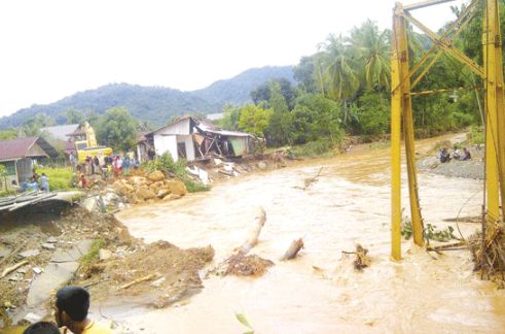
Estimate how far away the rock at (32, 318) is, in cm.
714.5
